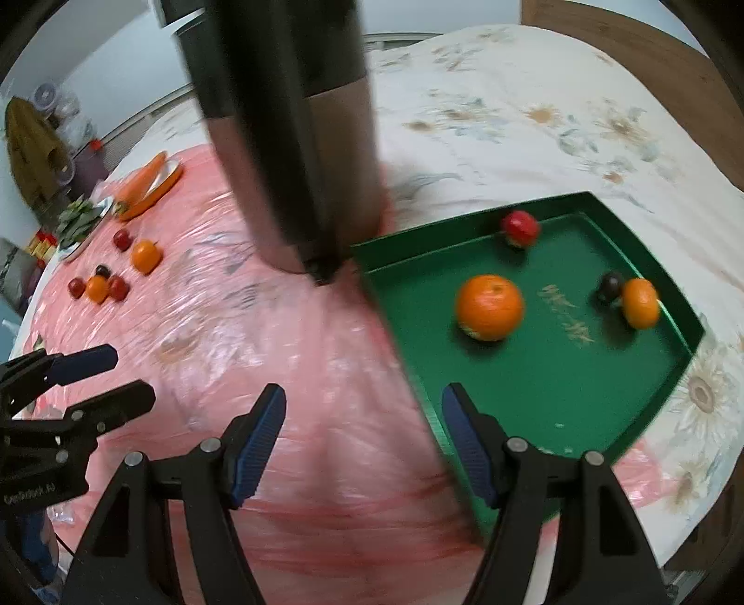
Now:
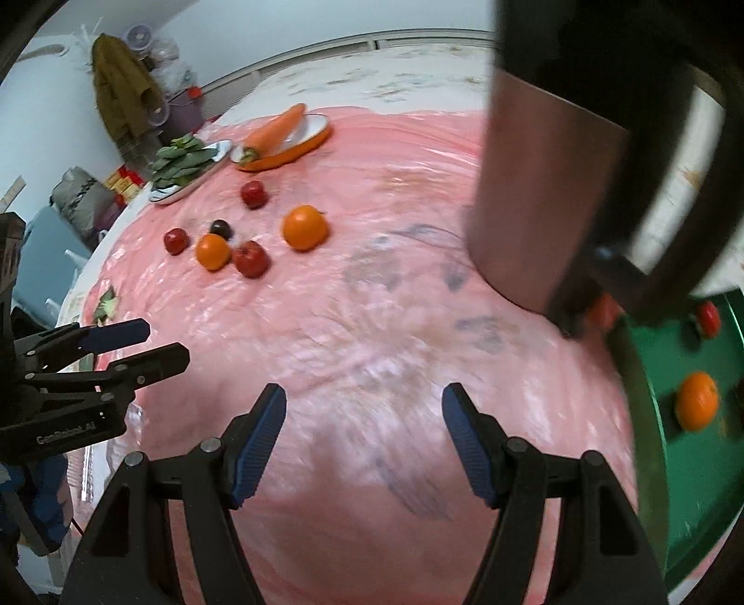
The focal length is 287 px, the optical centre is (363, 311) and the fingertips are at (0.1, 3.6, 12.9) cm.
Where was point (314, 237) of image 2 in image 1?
[152, 262]
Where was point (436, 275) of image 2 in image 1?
[220, 266]
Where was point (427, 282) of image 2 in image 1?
[212, 273]
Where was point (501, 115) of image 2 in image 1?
[215, 141]
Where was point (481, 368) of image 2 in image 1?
[234, 321]
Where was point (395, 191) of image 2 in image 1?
[207, 211]
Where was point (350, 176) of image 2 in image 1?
[182, 209]
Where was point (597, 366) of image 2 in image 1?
[343, 301]
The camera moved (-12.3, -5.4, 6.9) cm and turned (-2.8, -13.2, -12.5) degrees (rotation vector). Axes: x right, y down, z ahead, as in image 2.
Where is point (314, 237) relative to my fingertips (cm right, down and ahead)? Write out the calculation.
In image 1: (152, 262)
Lens distortion: too large to triangulate
Depth by eye: about 24.1 cm
Right of the camera: about -4.3 cm
Down from the camera: about -6.5 cm
Offset = (right, down, depth) - fingertips = (-4.3, -6.5, 24.1) - (0.1, 3.6, 12.9) = (-4.4, -10.1, 11.2) cm
Between the fingers? no
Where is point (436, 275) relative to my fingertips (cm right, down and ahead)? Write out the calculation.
In image 1: (220, 266)
Lens distortion: too large to triangulate
Depth by eye: about 21.3 cm
Right of the camera: about 5.6 cm
Down from the camera: about -2.8 cm
Offset = (right, down, depth) - fingertips = (5.6, -2.8, 21.3) - (0.1, 3.6, 12.9) = (5.5, -6.4, 8.4) cm
Between the fingers? no
